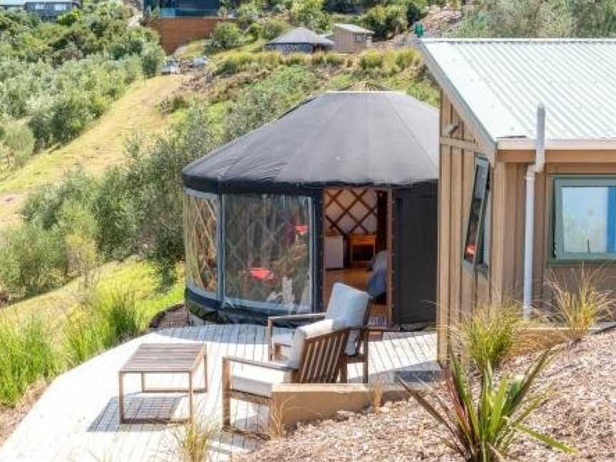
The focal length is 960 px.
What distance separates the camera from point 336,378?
21.6 feet

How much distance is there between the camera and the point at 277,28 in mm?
53188

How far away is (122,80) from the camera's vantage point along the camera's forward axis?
4491 centimetres

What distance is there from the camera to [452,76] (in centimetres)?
685

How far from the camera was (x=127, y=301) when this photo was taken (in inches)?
392

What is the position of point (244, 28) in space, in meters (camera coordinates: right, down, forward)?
(-3.86, -12.41, 58.59)

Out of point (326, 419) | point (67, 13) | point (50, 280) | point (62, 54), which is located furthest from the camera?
point (67, 13)

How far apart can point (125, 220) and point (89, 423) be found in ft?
40.6

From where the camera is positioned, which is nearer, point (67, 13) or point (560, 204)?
point (560, 204)

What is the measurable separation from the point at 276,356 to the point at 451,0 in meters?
46.2

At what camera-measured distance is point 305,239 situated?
9469 millimetres

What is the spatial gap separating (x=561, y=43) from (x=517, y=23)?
1472cm

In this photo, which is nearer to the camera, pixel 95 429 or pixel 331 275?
pixel 95 429

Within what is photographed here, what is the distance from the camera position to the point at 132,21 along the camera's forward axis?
242 ft

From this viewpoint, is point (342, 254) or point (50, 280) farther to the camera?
point (50, 280)

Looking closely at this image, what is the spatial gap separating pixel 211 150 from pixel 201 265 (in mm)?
6714

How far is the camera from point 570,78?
7.18 meters

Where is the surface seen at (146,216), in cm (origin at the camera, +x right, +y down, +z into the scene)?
(-290, -26, 1720)

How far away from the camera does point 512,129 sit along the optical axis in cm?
596

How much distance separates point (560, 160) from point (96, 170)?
26.4m

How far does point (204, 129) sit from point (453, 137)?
1028 cm

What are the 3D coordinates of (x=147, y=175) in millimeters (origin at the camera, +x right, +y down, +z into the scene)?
(-3055, -1068, 18281)

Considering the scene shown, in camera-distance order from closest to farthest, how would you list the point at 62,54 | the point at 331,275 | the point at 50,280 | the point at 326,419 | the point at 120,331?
1. the point at 326,419
2. the point at 120,331
3. the point at 331,275
4. the point at 50,280
5. the point at 62,54
